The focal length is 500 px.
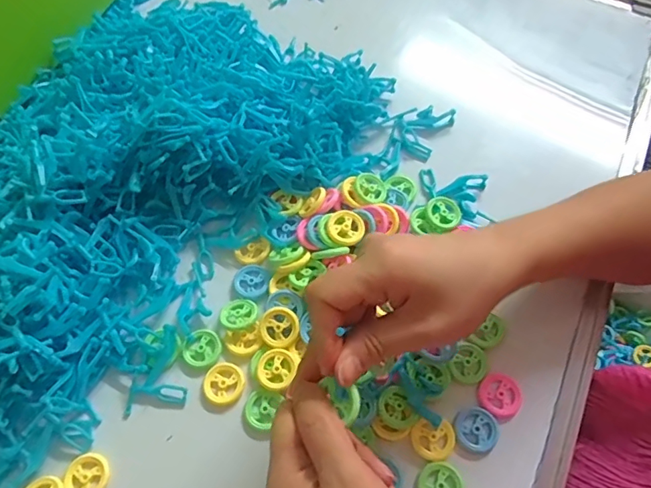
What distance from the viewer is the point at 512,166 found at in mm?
658

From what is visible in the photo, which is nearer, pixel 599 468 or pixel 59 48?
pixel 599 468

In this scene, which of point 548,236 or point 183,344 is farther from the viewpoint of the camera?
point 183,344

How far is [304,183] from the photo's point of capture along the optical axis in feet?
1.396

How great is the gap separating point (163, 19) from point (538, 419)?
1.577 ft

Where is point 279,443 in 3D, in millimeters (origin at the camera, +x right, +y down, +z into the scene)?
(-24, 105, 263)

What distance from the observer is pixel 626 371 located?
1.555ft

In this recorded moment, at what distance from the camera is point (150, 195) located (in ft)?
1.379

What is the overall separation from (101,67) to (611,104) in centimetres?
50.3

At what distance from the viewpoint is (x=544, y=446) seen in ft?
1.123

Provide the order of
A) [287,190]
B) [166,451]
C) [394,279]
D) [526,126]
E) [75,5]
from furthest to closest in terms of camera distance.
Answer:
[526,126], [75,5], [287,190], [166,451], [394,279]

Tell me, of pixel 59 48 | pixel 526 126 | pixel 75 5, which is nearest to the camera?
pixel 59 48

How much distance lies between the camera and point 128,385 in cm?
36.9

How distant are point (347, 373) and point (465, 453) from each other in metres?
0.136

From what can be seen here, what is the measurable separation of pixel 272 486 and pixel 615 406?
0.313 meters

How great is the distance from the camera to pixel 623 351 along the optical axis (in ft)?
2.284

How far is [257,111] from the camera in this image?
431 mm

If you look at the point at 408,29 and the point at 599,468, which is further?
the point at 408,29

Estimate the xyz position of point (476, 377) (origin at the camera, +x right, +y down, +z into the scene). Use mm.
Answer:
(109, 96, 360)

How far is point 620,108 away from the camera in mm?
512

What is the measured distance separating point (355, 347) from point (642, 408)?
29.4 cm

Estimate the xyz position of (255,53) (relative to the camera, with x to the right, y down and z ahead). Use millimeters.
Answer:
(-69, -188, 494)

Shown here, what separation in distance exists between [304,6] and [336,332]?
43.5 centimetres
